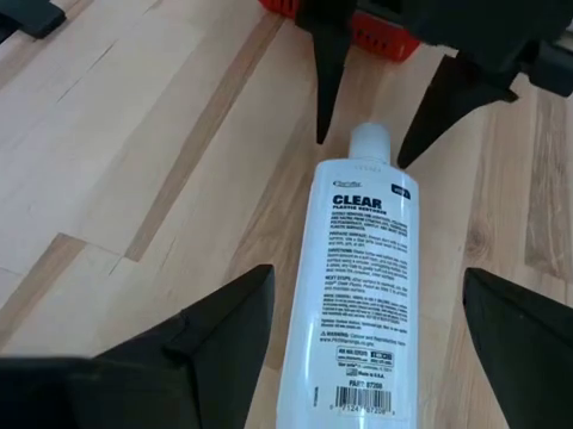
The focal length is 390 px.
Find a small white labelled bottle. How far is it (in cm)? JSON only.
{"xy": [350, 365], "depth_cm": 17.9}
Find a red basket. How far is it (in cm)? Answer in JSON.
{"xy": [384, 39], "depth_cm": 29.8}
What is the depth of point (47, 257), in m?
0.196
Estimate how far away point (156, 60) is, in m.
0.262
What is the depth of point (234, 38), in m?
0.286
